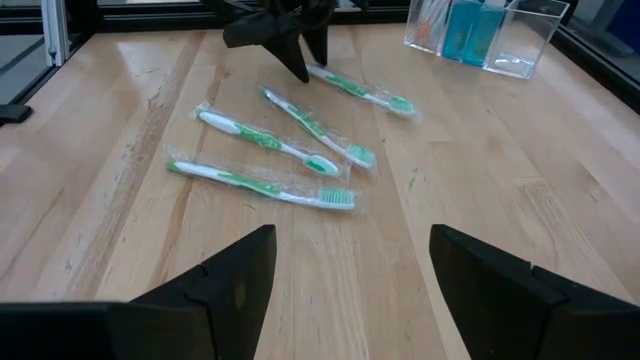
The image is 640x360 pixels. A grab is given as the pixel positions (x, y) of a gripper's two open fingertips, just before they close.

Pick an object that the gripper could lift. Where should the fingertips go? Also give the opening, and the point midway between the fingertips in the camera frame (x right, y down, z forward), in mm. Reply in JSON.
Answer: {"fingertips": [[299, 175], [325, 155]], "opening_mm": 36, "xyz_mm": [-9, -15, 304]}

